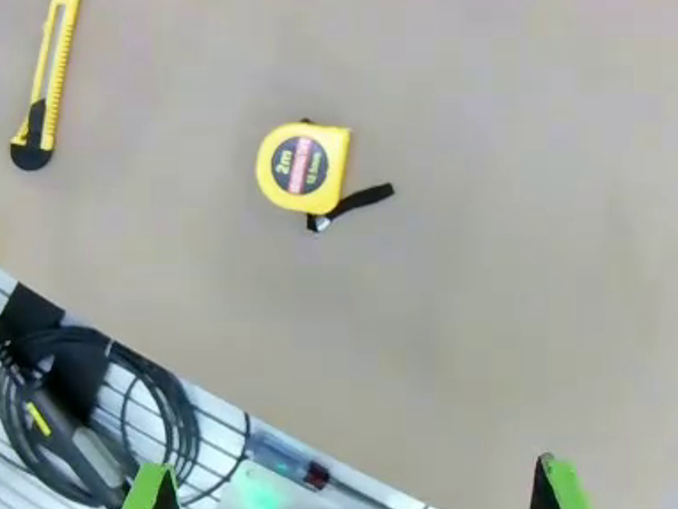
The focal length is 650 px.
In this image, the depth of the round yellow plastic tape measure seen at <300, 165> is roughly 41.9 cm.
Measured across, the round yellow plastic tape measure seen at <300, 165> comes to 5.7 cm.
